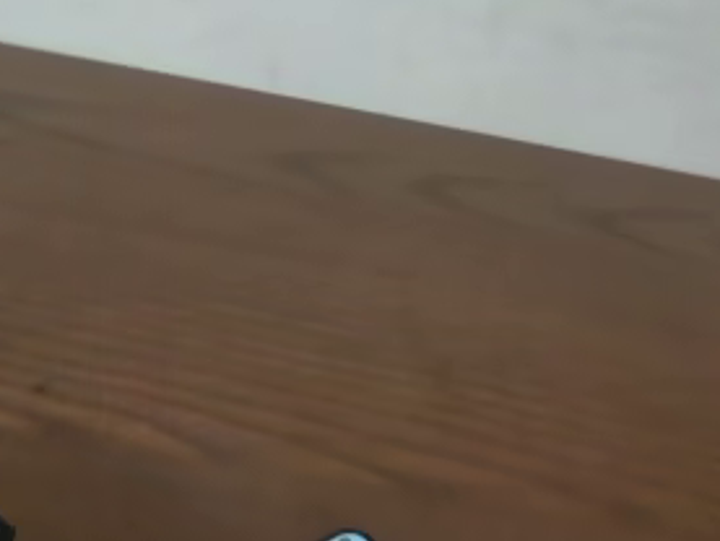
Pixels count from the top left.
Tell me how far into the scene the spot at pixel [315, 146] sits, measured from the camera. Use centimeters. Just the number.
55

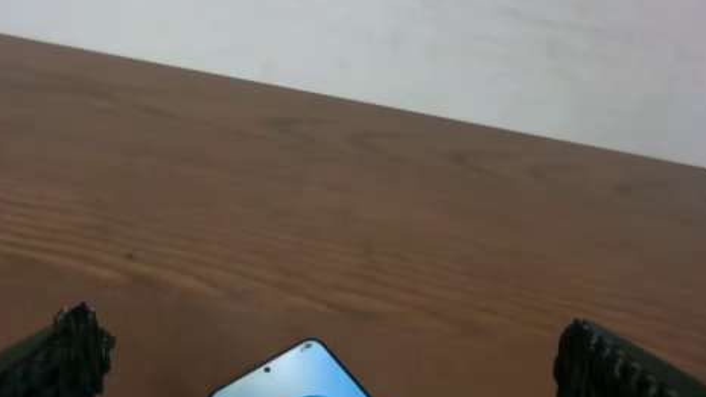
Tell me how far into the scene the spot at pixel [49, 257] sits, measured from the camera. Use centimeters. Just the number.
31

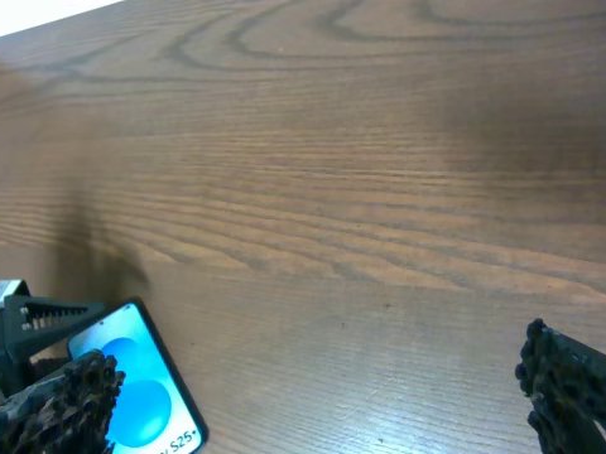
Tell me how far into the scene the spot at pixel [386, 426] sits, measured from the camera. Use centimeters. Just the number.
29

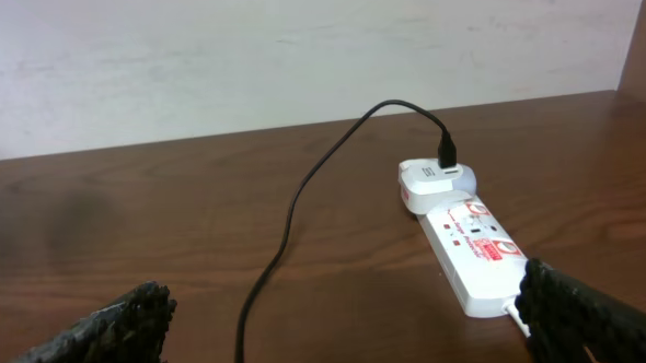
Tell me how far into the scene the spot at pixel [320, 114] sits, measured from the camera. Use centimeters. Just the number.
61

